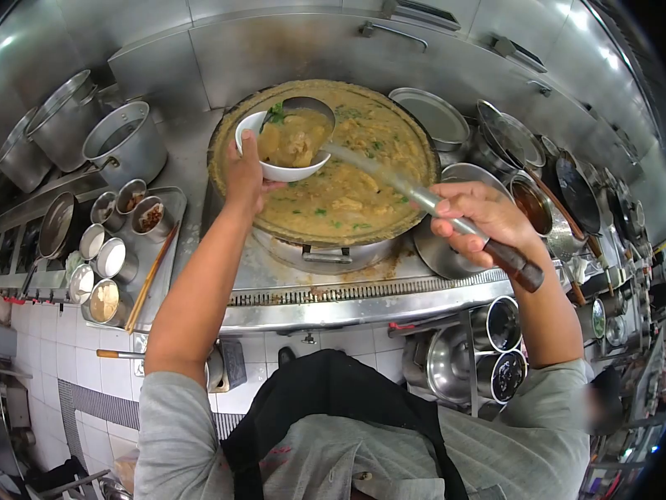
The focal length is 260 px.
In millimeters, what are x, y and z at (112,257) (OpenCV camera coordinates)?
(-614, 18, 518)

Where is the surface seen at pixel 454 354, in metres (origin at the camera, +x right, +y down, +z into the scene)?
(0.465, 0.386, 0.828)

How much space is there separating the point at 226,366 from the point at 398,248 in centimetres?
79.6

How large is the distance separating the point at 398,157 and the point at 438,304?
395mm

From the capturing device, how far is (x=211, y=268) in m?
0.298

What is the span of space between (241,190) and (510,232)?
33.2 cm

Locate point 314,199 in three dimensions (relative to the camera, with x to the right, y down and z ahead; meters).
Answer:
(-0.036, -0.102, 0.514)

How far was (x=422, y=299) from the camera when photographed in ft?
2.104

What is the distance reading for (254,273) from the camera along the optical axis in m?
0.687

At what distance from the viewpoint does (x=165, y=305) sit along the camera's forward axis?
258 mm

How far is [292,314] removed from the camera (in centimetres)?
61.2

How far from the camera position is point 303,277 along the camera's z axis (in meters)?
0.691

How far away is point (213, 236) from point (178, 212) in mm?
465

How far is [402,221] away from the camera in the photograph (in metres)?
0.511

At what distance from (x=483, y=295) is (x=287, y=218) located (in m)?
0.622

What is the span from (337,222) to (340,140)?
0.783ft

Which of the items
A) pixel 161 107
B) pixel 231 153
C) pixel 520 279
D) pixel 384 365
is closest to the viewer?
pixel 520 279

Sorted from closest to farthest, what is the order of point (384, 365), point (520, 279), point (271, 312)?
point (520, 279)
point (271, 312)
point (384, 365)

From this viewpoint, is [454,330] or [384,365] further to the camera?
[384,365]

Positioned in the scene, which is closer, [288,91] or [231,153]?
[231,153]

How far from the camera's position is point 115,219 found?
22.69 inches

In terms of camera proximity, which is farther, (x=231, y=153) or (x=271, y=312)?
(x=271, y=312)

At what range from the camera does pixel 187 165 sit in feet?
2.467
